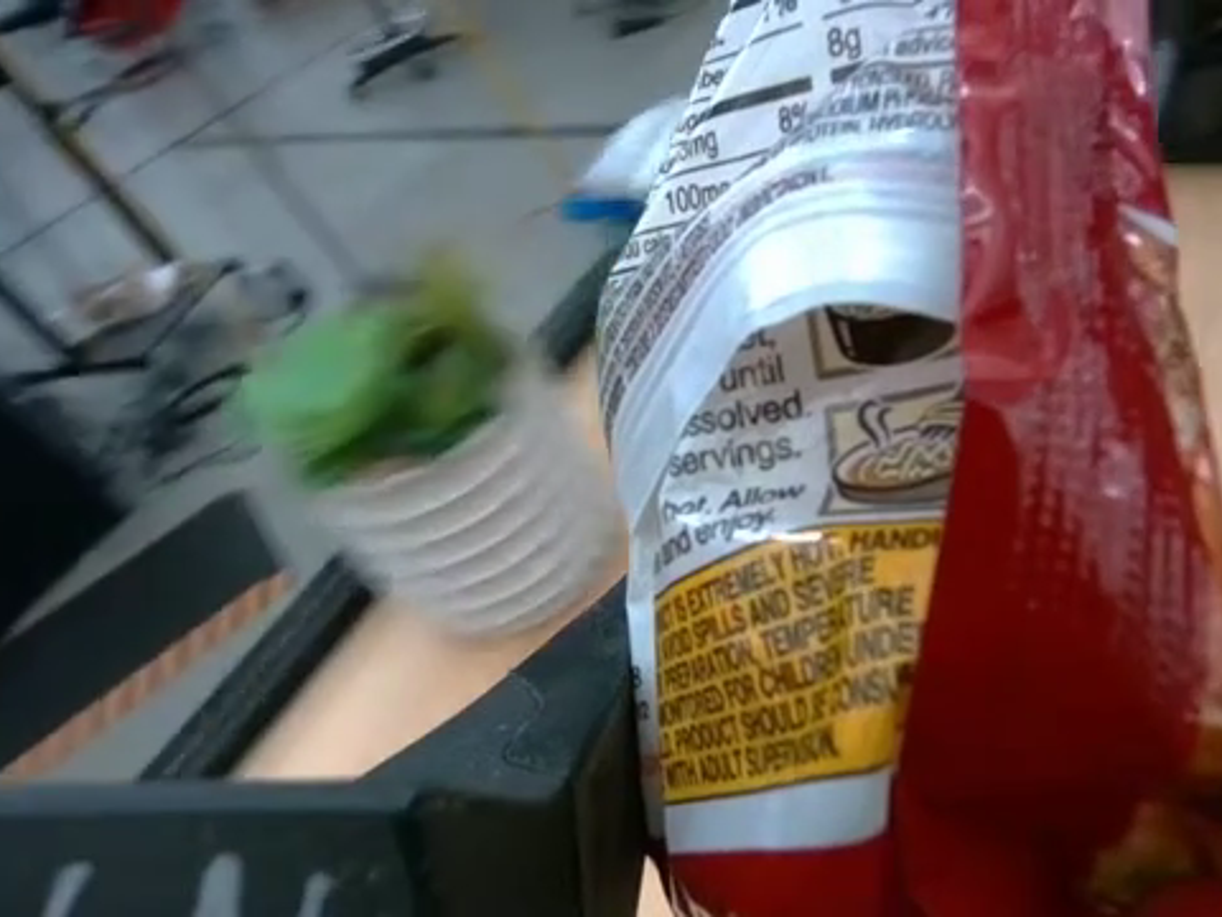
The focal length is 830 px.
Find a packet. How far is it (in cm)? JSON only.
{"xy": [950, 711], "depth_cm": 6.2}
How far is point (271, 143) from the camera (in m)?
4.052
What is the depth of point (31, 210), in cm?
280.9
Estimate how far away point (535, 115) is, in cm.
336.5
